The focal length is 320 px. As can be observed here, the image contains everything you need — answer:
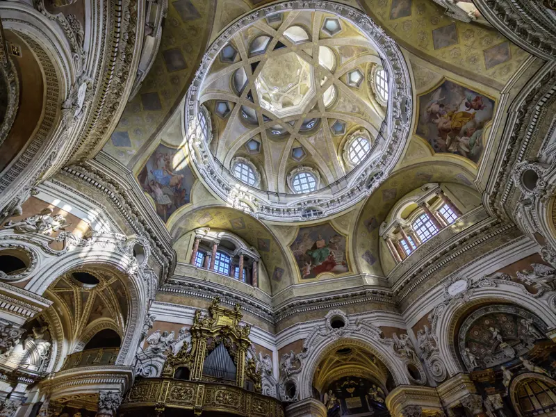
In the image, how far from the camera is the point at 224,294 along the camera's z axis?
14.5 m

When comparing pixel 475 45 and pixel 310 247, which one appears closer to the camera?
pixel 475 45

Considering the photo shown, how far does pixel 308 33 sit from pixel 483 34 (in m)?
10.9

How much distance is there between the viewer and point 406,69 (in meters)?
14.1

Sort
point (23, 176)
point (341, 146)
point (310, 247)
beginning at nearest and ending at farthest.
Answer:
point (23, 176) → point (310, 247) → point (341, 146)

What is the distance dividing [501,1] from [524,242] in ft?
26.5

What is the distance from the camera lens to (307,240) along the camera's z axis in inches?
711

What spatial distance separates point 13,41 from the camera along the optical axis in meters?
6.79

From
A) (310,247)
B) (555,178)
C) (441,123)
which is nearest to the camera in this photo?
(555,178)

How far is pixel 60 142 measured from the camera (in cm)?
805

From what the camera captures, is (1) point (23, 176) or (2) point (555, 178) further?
(2) point (555, 178)

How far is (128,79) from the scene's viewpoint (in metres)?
9.48

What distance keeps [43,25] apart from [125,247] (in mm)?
6704

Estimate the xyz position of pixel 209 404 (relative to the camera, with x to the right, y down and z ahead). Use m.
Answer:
(-2.22, 6.34, 10.33)

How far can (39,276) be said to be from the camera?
27.1 feet

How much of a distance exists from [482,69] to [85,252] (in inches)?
589

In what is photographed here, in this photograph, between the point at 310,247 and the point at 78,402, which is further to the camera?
the point at 310,247

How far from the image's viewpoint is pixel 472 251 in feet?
42.6

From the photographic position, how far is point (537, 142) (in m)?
10.1

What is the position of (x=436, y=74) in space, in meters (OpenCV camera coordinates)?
(6.59, -5.61, 13.30)

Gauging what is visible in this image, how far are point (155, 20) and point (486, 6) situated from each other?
33.0 ft

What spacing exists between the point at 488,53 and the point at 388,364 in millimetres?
12393

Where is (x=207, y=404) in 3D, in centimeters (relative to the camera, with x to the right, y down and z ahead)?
(-228, 633, 1029)
